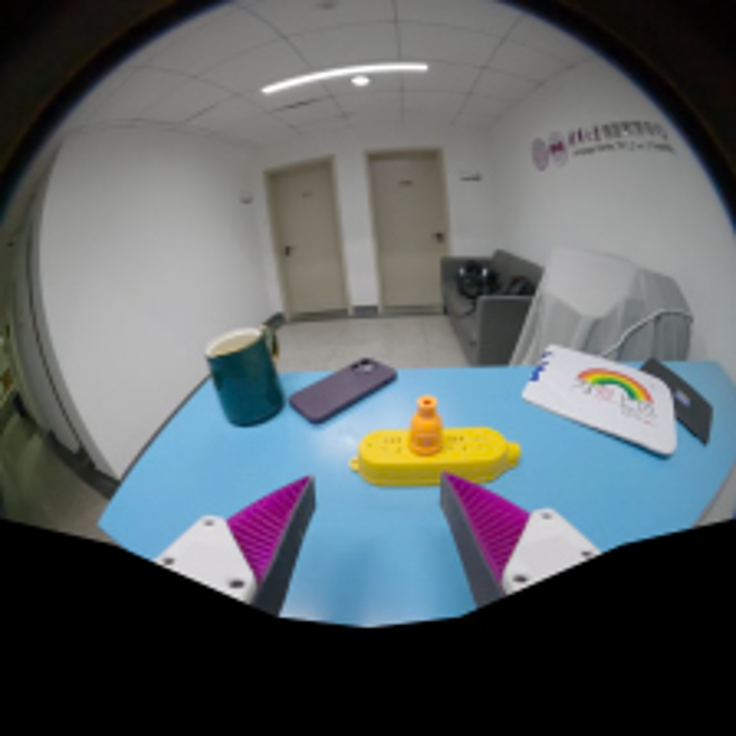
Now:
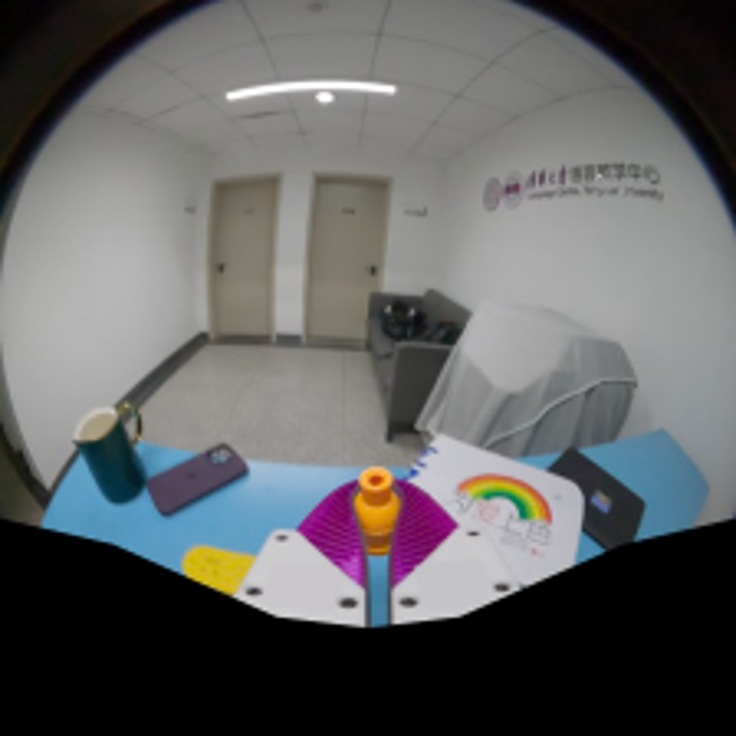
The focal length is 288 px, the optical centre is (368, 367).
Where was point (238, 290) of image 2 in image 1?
[308, 270]
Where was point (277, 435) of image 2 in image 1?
hidden
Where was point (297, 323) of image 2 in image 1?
[373, 294]
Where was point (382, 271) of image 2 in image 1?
[449, 236]
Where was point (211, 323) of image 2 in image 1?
[286, 304]
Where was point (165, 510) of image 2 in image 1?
[316, 418]
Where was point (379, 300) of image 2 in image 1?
[451, 264]
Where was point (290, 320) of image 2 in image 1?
[366, 291]
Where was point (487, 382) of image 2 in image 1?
[575, 313]
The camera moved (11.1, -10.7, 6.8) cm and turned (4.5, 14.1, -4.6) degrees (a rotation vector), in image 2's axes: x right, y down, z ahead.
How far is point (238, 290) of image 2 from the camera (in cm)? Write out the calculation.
Same point in image 1: (308, 270)
Lens distortion: too large to triangulate
Estimated depth ~ 322.8 cm
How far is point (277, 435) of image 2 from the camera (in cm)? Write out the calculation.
Same point in image 1: hidden, so can't triangulate
Estimated depth ~ 177.3 cm
